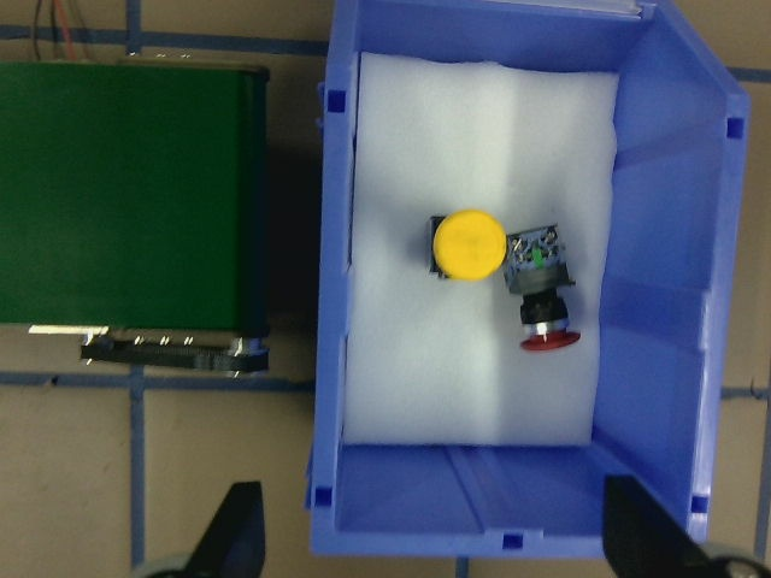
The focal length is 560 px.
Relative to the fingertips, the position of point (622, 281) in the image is higher.
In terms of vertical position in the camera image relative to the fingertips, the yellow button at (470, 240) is further up.
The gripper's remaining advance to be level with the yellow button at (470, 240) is 14 centimeters.
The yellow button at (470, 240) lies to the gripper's right.
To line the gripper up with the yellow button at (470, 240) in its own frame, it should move 3 centimeters right and 7 centimeters up.
